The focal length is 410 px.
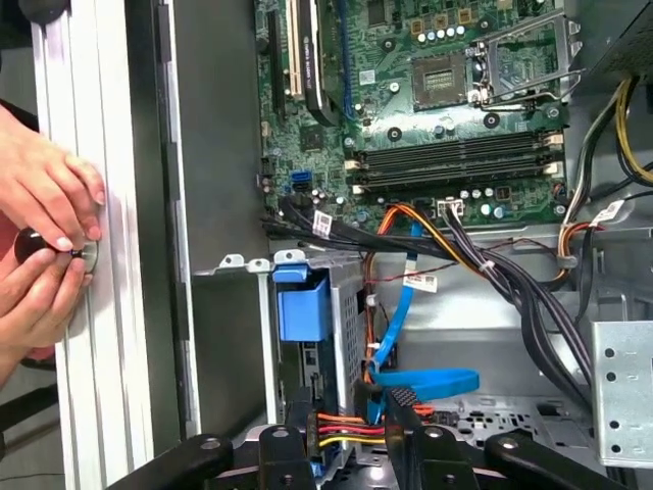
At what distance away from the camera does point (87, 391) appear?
0.460 meters

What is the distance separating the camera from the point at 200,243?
238mm

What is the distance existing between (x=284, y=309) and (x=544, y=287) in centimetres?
16.3

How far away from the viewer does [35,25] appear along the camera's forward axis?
1.555 feet

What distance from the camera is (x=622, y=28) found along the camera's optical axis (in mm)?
215

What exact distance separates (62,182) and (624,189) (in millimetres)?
508

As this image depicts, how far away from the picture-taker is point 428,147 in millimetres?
320

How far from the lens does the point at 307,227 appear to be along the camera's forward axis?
0.956 ft

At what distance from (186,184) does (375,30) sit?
0.731 ft

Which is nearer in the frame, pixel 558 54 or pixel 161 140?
pixel 161 140

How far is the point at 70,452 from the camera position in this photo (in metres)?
0.467

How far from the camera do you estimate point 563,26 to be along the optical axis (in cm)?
27.8

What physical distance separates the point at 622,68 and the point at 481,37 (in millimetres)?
101

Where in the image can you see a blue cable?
(423, 384)

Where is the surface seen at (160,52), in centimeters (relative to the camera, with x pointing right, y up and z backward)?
(-9.0, 10.8, -22.1)

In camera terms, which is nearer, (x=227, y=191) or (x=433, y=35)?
(x=227, y=191)

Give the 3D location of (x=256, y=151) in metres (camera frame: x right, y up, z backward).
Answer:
(-0.060, 0.087, -0.358)

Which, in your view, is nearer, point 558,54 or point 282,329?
point 282,329
